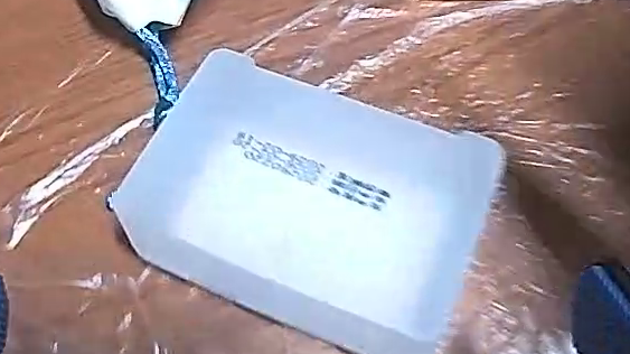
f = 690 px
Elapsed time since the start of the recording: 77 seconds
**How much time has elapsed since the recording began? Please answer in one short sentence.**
The elapsed time is 77 seconds.

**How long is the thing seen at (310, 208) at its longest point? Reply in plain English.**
The object referred to as the thing seen at (310, 208) is roughly 0.079 meters long.

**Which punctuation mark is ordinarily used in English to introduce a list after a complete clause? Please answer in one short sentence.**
A colon is ordinarily used to introduce such a list.

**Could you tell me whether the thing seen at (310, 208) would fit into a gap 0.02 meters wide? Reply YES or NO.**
NO

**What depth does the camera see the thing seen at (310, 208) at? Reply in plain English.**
Seen from the camera, the thing seen at (310, 208) lies at a depth of 0.149 meters.

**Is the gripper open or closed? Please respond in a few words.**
It appears open

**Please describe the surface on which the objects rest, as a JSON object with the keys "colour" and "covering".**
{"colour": "brown", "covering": "clear, shiny plastic film"}

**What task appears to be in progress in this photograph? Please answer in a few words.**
Possibly reaching for a white plastic object

